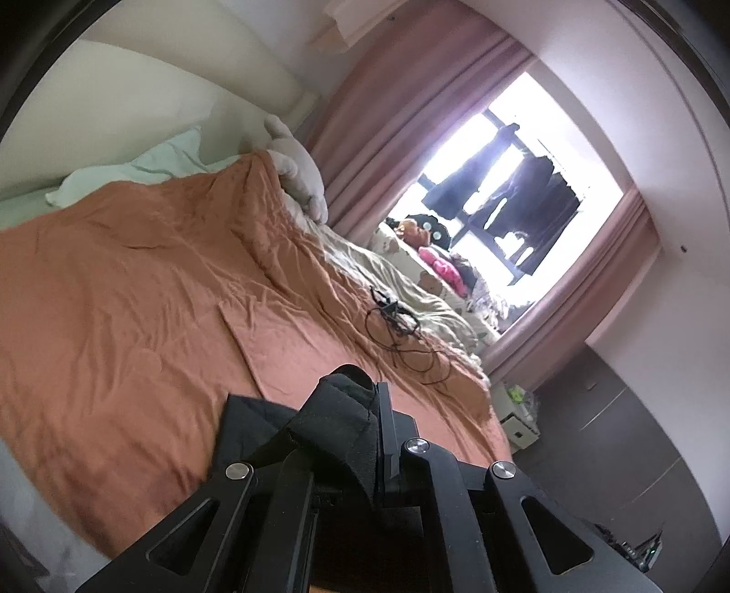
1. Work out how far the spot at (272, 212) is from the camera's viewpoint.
85.3 centimeters
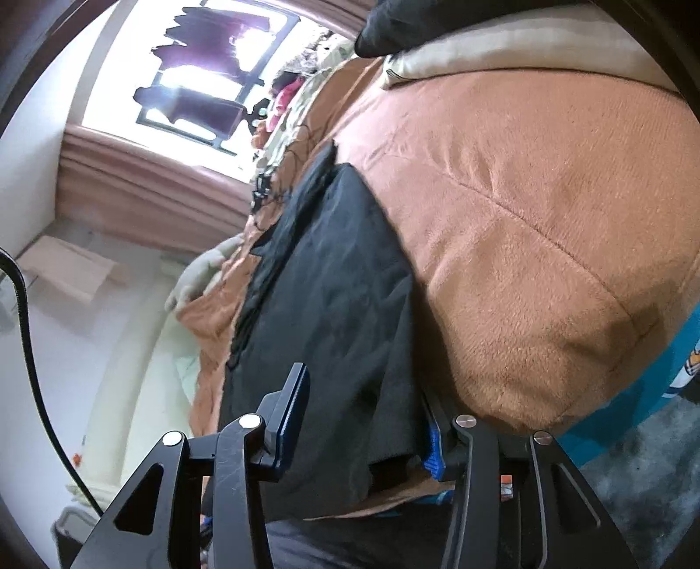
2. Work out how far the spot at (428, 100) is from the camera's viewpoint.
20.9 centimeters
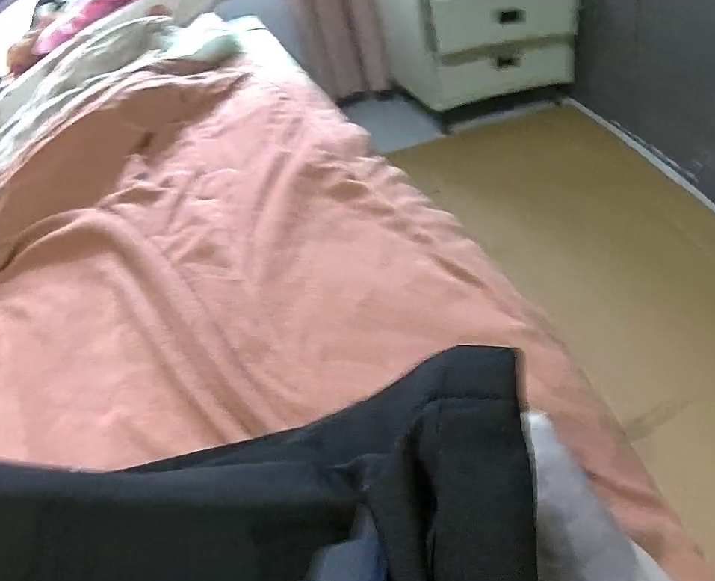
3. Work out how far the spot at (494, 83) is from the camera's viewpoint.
110.4 centimeters
